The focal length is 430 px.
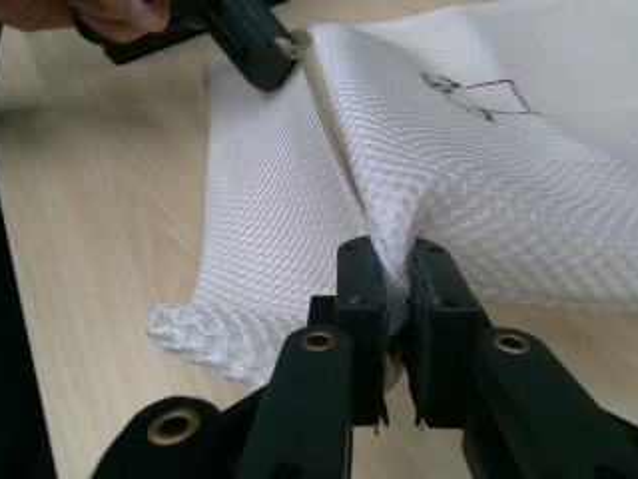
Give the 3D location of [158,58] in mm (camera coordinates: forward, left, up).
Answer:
(360, 130, 147)

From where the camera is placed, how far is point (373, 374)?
0.074m

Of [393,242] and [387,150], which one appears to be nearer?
[393,242]

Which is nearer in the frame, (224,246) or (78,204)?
(224,246)

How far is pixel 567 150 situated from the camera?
0.201 meters

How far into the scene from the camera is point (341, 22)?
1.142ft

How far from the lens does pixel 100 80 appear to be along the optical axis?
0.352 m

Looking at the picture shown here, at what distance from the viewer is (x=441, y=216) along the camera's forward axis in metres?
0.114

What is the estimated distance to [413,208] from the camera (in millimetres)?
104

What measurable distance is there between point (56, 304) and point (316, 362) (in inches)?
7.64

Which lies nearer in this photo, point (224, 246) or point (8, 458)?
point (224, 246)

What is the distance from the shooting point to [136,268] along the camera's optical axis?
8.62 inches

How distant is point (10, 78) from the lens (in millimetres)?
378

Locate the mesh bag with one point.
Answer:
(571, 170)

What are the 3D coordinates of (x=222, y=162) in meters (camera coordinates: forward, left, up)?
(0.239, 0.052, 0.042)

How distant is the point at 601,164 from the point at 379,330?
173 mm

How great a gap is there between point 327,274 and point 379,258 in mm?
66

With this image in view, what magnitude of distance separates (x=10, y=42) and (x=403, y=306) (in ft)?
1.652
